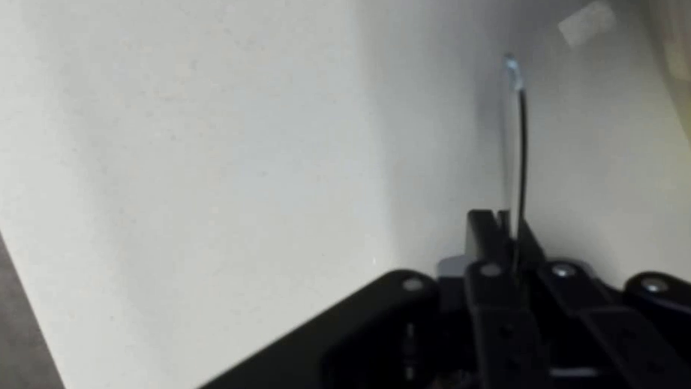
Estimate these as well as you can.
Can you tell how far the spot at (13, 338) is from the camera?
42.6 in
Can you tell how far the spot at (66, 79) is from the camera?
6.9 in
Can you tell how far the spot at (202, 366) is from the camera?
8.4 in
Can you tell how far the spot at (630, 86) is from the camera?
8.6 in
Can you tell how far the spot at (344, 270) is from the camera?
8.5 in
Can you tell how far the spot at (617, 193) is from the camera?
9.2 in
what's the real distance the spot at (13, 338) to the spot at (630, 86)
46.2 in
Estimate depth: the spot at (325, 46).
7.4 in
